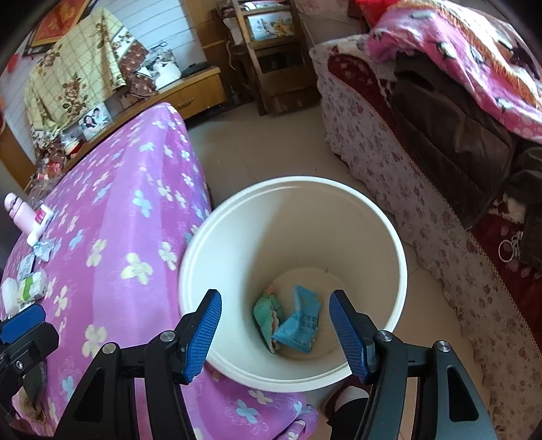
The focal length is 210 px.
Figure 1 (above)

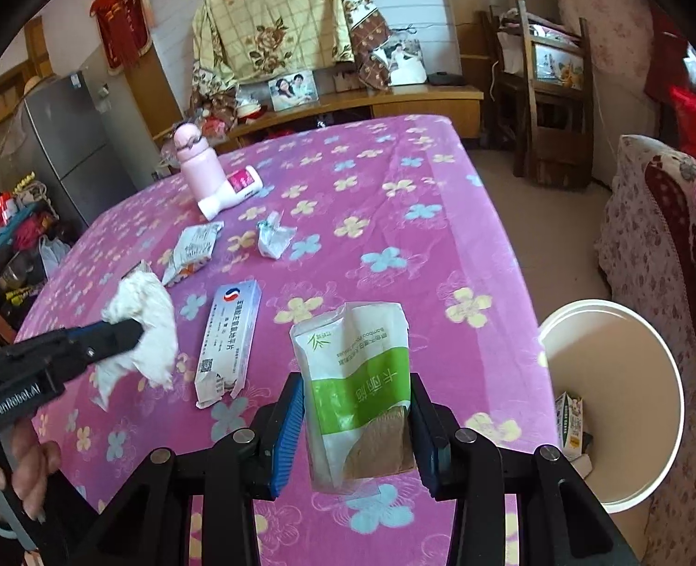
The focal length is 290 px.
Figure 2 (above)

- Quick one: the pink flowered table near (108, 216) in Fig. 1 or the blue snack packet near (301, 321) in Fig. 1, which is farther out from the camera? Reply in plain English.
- Between the blue snack packet near (301, 321) in Fig. 1 and the pink flowered table near (108, 216) in Fig. 1, the more distant from the lens is the blue snack packet.
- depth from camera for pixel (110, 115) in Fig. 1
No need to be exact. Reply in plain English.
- The distance from the camera to pixel (110, 115) in Fig. 1 comes out to 1.10 metres.
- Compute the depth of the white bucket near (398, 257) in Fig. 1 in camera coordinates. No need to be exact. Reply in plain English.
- Along the camera's viewing axis, the white bucket near (398, 257) in Fig. 1 is 0.19 metres out.
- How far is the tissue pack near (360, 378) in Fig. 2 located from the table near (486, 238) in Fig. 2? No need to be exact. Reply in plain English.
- From the tissue pack near (360, 378) in Fig. 2 to the table near (486, 238) in Fig. 2 it is 0.23 metres.
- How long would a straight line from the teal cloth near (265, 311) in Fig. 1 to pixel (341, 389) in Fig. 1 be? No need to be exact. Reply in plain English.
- Pixel (341, 389) in Fig. 1 lies at a distance from the teal cloth near (265, 311) in Fig. 1 of about 0.25 metres.
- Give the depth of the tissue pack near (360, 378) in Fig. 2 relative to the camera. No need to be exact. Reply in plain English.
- The tissue pack near (360, 378) in Fig. 2 has a depth from the camera of 0.11 metres.
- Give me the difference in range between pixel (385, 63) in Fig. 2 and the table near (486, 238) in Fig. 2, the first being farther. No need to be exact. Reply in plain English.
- Behind the table near (486, 238) in Fig. 2, at a greater camera distance, sits pixel (385, 63) in Fig. 2, by 0.89 metres.
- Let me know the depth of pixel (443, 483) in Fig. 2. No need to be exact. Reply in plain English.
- Seen from the camera, pixel (443, 483) in Fig. 2 lies at a depth of 0.06 metres.
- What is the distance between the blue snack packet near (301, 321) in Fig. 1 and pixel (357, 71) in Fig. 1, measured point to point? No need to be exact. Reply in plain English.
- The estimated distance from pixel (357, 71) in Fig. 1 to the blue snack packet near (301, 321) in Fig. 1 is 0.58 metres.
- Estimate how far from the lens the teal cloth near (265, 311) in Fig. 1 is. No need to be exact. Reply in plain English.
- The teal cloth near (265, 311) in Fig. 1 sits 0.39 metres from the camera.
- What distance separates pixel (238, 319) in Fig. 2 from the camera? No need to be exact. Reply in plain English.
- Seen from the camera, pixel (238, 319) in Fig. 2 lies at a depth of 0.24 metres.
